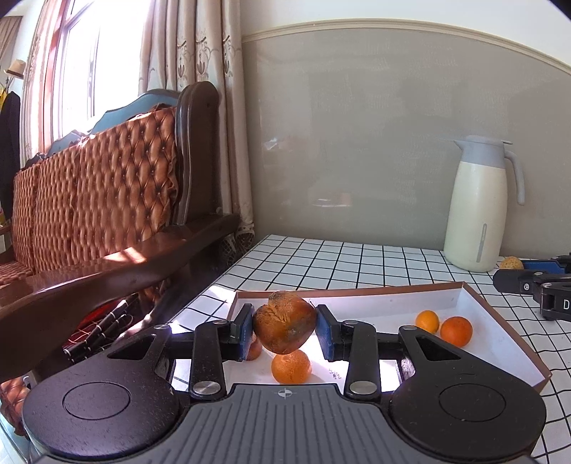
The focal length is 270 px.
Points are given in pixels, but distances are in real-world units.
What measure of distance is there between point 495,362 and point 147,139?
0.782 metres

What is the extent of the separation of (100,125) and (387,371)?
39.45 inches

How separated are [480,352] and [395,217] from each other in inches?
16.18

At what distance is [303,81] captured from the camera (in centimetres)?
56.5

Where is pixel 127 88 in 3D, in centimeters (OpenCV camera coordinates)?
(-67.9, -68.0, 84.9)

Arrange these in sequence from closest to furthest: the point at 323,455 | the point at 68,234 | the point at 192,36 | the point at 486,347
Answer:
the point at 323,455, the point at 486,347, the point at 192,36, the point at 68,234

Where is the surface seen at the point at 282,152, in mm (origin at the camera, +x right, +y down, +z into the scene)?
(-8, -238, 646)

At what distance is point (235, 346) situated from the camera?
102 mm

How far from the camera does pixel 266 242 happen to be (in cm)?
64.0

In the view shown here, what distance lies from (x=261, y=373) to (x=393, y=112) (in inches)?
23.12

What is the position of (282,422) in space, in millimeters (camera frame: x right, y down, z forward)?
(-1, 39, 50)

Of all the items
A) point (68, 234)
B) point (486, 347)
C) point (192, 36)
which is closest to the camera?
point (486, 347)

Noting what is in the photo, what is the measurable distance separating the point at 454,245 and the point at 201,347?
54.5cm

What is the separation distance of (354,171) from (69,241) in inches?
36.52

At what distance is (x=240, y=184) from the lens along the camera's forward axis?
0.665 meters

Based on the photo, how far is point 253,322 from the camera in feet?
0.458

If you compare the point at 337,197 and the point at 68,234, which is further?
the point at 68,234

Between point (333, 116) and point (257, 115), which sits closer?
point (333, 116)

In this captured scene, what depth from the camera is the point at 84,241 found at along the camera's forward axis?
655mm

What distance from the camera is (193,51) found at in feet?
1.788

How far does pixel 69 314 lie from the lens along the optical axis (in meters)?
0.239

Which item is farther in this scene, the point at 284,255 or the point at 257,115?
the point at 257,115

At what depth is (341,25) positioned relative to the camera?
47.7 cm
